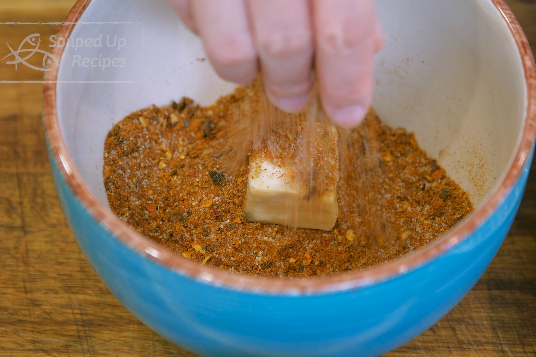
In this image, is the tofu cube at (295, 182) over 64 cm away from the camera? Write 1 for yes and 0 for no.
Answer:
0
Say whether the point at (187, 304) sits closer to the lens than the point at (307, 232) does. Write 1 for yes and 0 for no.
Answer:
1
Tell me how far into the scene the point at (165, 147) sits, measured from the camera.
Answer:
about 27.4 cm
